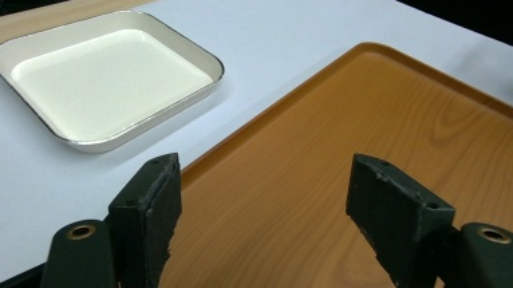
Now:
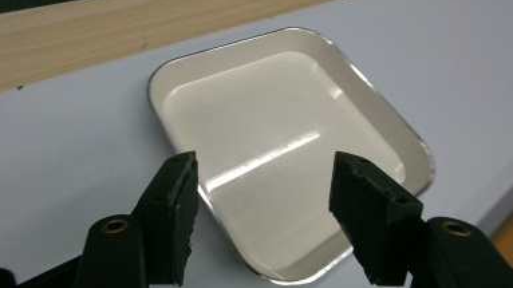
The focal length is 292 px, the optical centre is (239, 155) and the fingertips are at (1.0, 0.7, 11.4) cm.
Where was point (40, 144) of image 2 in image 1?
out of view
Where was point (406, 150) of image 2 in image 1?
[212, 69]
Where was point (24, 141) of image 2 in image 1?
out of view
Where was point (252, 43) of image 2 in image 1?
[87, 24]
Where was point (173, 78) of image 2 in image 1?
[18, 55]
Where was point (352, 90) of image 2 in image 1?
[174, 44]
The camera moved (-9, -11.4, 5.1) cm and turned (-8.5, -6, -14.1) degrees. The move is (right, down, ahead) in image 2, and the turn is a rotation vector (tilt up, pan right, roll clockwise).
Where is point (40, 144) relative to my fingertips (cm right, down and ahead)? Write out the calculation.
Match in image 1: out of view, so can't triangulate
Estimated depth ~ 16.7 cm
Right of the camera = (x - centre x) * depth / focal length = (40 - 239) * 16.7 / 292 = -11.4 cm
Down from the camera = (y - centre y) * depth / focal length = (144 - 155) * 16.7 / 292 = -0.6 cm
From the fingertips = (right, down, depth) - fingertips = (-11.4, -0.6, 16.7) - (1.0, 0.7, 11.4) = (-12.4, -1.3, 5.3) cm
Would the fingertips close on that exact spot? no
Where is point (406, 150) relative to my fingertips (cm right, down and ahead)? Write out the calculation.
Match in image 1: (212, 69)
Lens distortion: small
With the camera's turn undone = (212, 69) rotated by (8.5, 6, 14.1) degrees = (270, 19)
Parallax in x = 270 - 406 = -136 px
Pixels from centre = 270 - 239 = 31 px
Depth = (focal length * move right - pixels from centre * move ahead) / parallax = (292 * (-9) - 31 * 5.1) / (-136) = (-2628 - 158.1) / (-136) = -2786.1 / (-136) = 20.5 cm
Right of the camera = (x - centre x) * depth / focal length = (406 - 239) * 20.5 / 292 = 11.7 cm
Down from the camera = (y - centre y) * depth / focal length = (150 - 155) * 20.5 / 292 = -0.4 cm
From the fingertips = (right, down, depth) - fingertips = (11.7, -0.4, 20.5) - (1.0, 0.7, 11.4) = (10.7, -1.1, 9.1) cm
Would the fingertips close on that exact spot? no
